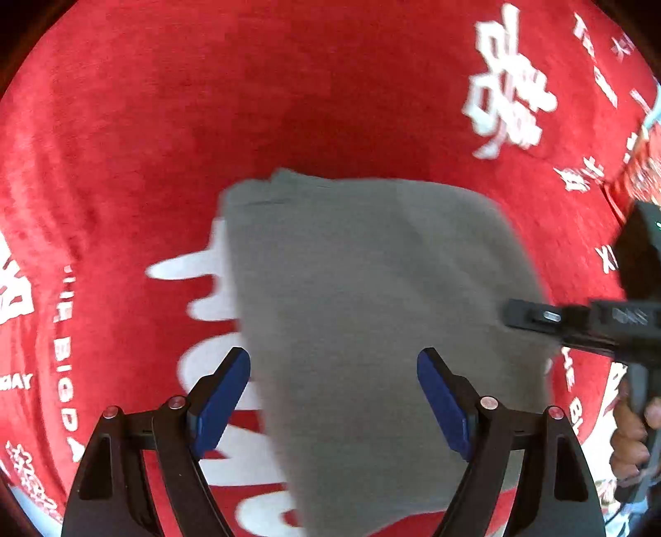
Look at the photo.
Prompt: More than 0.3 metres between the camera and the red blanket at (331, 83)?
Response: No

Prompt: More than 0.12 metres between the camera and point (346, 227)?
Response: Yes

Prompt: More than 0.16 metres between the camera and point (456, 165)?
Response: Yes

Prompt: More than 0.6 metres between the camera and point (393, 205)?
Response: No

